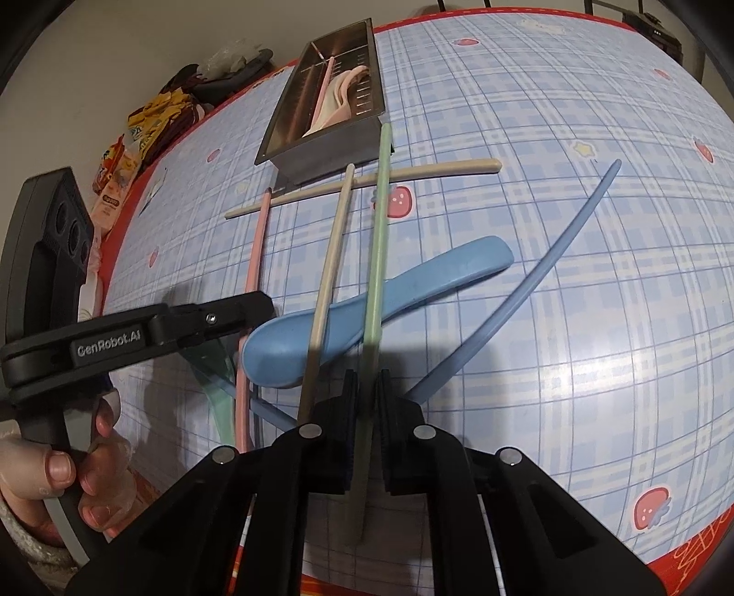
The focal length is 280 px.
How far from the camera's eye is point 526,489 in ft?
0.166

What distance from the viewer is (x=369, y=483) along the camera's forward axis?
0.118m

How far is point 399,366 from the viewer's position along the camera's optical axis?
13.1cm

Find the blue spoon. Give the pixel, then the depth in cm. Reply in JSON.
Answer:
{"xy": [413, 294], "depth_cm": 11.9}

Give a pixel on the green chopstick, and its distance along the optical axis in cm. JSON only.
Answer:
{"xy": [379, 239], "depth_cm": 14.0}

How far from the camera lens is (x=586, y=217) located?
111 mm

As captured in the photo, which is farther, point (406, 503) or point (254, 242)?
point (254, 242)

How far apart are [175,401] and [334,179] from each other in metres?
0.224

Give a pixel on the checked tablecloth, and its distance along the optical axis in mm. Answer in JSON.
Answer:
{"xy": [573, 321], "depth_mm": 103}

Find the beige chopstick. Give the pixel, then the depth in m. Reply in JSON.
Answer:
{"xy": [332, 257], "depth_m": 0.152}

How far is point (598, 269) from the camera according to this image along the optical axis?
103 millimetres

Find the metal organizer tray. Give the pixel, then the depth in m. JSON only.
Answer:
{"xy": [320, 133], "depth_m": 0.152}

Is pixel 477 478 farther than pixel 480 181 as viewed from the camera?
No

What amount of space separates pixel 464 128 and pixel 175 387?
1.004 feet

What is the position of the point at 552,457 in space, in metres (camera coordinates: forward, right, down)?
(0.090, 0.081, 0.067)

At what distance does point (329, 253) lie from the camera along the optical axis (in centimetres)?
15.3

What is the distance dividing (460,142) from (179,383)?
0.284 metres

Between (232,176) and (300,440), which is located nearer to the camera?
(300,440)

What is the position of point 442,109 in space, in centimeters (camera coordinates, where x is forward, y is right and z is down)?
(17.2, 5.9, -14.9)

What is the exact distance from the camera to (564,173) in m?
0.122

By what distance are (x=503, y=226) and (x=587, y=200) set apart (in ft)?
0.187

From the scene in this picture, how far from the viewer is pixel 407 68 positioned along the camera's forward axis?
209 millimetres
